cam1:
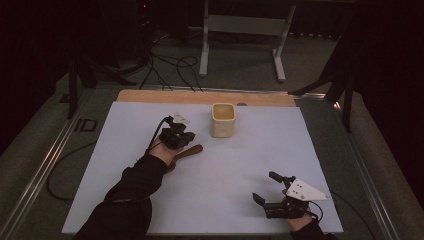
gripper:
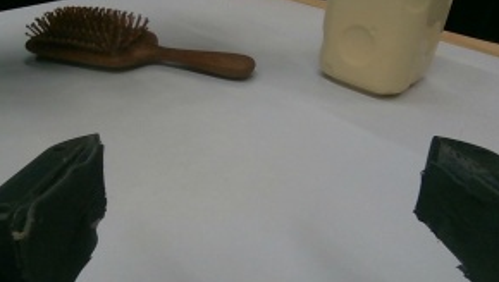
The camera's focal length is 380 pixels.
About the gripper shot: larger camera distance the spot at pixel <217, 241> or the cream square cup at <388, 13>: The cream square cup at <388, 13>
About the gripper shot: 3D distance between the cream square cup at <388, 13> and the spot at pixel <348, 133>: 9 cm
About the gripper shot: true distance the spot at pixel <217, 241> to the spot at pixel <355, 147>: 13 cm
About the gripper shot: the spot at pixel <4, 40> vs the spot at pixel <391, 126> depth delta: 12 cm
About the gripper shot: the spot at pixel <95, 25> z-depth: 36 cm
